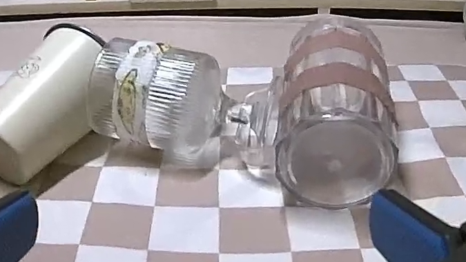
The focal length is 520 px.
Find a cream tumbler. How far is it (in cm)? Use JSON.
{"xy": [37, 116], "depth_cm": 32.8}
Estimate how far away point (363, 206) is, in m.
0.304
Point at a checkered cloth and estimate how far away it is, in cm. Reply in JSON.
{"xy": [145, 246], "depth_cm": 28.5}
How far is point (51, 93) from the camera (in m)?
0.338
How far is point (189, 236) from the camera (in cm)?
29.3
